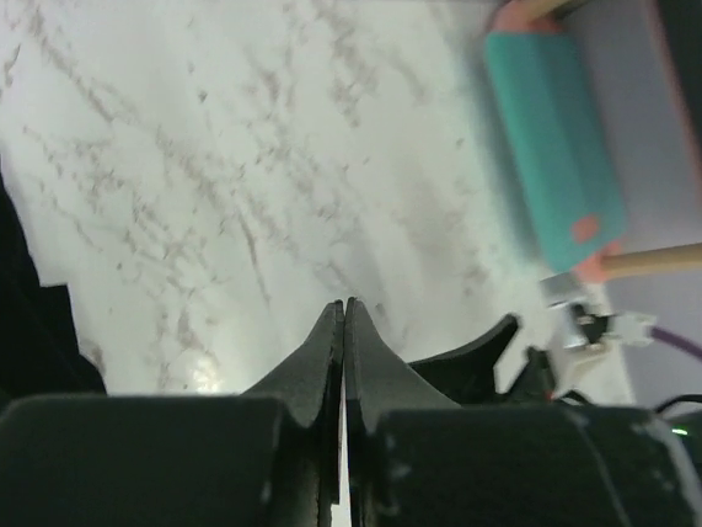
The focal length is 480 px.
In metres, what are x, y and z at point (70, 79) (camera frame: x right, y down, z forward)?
(-0.206, -0.135, 0.346)

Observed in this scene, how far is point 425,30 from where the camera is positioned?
0.56 m

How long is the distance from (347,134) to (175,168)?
176 millimetres

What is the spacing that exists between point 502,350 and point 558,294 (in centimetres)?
8.8

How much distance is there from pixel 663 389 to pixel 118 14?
877 millimetres

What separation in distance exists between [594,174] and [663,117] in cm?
11.3

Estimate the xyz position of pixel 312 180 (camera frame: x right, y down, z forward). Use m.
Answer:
(-0.036, -0.078, 0.453)

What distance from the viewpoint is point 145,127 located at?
373mm

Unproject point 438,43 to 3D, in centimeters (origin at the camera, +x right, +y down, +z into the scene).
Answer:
(10.4, -26.3, 56.9)

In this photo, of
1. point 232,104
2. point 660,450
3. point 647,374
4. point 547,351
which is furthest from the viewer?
point 647,374

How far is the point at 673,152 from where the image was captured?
2.141 ft

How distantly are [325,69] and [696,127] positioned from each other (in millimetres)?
356

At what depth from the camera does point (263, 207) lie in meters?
0.42

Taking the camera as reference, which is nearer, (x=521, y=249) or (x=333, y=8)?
(x=333, y=8)

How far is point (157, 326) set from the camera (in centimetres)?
36.5

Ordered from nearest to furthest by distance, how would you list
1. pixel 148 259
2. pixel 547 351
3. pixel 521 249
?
pixel 547 351 → pixel 148 259 → pixel 521 249

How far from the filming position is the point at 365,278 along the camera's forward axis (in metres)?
0.48

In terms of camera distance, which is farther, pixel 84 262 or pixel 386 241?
pixel 386 241

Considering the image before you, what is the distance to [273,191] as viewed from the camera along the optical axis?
43.0 centimetres

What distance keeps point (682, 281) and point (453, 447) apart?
810 millimetres

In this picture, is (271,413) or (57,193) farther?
(57,193)

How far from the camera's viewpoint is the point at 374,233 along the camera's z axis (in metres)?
0.49

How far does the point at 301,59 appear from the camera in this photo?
459 mm
